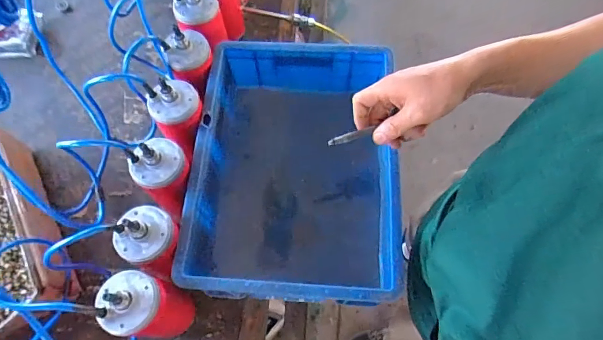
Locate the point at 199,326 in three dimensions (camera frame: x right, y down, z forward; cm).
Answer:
(-15.9, 24.5, 61.3)

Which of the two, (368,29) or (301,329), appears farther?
(368,29)

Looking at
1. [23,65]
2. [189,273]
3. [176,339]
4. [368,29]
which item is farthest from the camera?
[368,29]

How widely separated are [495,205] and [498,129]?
3.939ft

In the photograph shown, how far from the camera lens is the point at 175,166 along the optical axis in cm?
54.3

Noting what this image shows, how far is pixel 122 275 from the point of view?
48.3 centimetres

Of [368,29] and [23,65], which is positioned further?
[368,29]

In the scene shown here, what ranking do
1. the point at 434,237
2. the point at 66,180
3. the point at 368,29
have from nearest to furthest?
the point at 434,237 < the point at 66,180 < the point at 368,29

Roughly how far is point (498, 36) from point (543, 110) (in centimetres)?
248.4

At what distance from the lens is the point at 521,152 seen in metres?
0.344

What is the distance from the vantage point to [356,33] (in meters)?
1.887

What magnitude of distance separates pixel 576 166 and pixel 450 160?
125.0 centimetres

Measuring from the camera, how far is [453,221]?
0.425 m

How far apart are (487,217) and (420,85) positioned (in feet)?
0.554

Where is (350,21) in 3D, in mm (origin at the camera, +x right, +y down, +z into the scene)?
(230, -692, 1828)

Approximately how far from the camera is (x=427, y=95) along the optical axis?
0.448 meters

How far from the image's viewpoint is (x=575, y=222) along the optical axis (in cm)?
25.0

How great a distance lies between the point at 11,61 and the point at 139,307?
0.659 m

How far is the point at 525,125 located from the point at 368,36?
1684 millimetres

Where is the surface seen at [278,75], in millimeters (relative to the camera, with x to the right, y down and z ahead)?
(-41, -171, 710)

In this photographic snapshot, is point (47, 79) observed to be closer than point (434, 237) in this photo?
No

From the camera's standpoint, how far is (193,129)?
60.8cm

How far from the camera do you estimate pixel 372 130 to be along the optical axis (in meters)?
0.491
